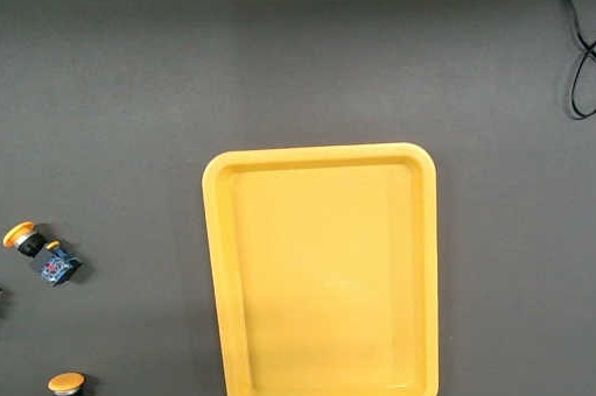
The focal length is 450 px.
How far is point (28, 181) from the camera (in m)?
0.545
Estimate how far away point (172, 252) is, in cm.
56.0
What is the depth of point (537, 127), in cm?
52.2
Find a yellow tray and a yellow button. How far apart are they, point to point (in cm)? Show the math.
Yellow tray: pixel (323, 232), depth ≈ 54.9 cm
Yellow button: pixel (69, 381), depth ≈ 58.0 cm
Difference in the image plane ≈ 38.3 cm
Depth difference = 58.0 - 54.9 = 3.1 cm
Total distance = √(difference in the image plane² + depth difference²) = √(38.3² + 3.1²) = 38.4 cm
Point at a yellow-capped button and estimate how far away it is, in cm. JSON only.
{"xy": [26, 226], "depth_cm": 53.7}
